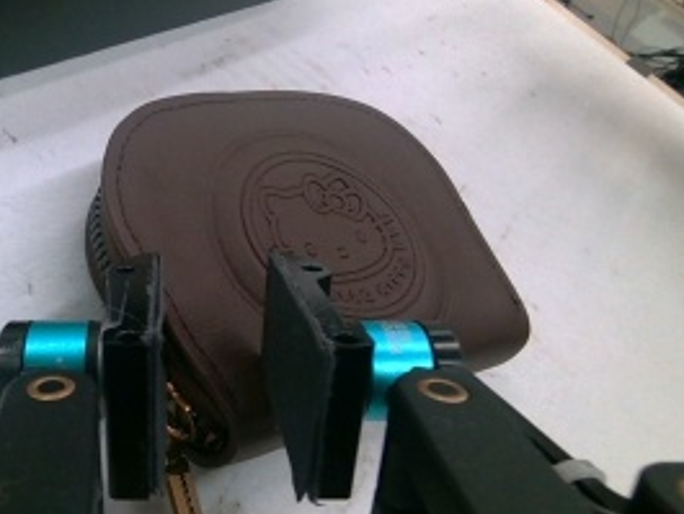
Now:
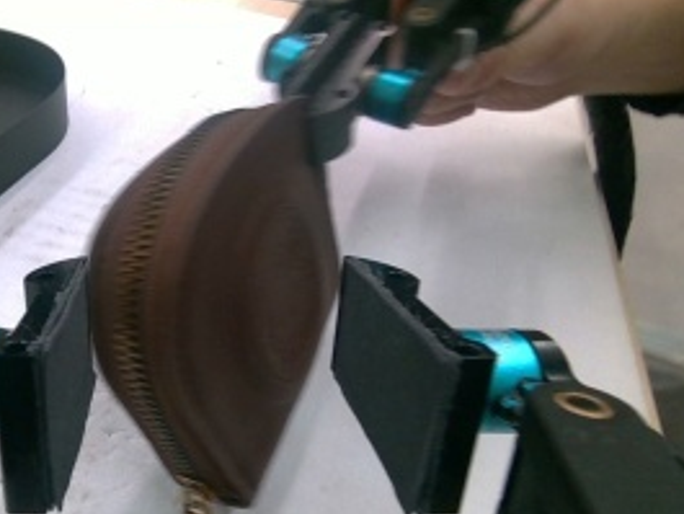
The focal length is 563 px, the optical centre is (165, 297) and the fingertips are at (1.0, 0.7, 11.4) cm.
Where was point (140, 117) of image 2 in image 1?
[373, 11]
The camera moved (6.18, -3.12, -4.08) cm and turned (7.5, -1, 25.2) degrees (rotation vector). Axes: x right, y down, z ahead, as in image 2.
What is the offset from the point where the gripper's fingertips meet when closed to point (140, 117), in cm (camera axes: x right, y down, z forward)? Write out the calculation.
Match in image 1: (373, 11)
Lens distortion: small
Corrected for the turn = (373, 11) rotated by (-7.5, 1, -25.2) degrees = (252, 37)
Shift in x = 252 - 140 = 112 px
Pixels from centre = 252 - 165 = 87 px
Depth = (focal length * move right - pixels from centre * move ahead) / shift = (563 * 6.18 - 87 * (-4.08)) / 112 = (3479.34 - (-354.96)) / 112 = 3834.3 / 112 = 34.2 cm
Right of the camera = (x - centre x) * depth / focal length = (140 - 165) * 34.2 / 563 = -1.5 cm
Down from the camera = (y - centre y) * depth / focal length = (117 - 297) * 34.2 / 563 = -10.9 cm
From the fingertips = (right, down, depth) - fingertips = (-1.5, -10.9, 34.2) - (1.0, 0.7, 11.4) = (-2.5, -11.6, 22.8) cm
Would closing now pinch that exact spot? no
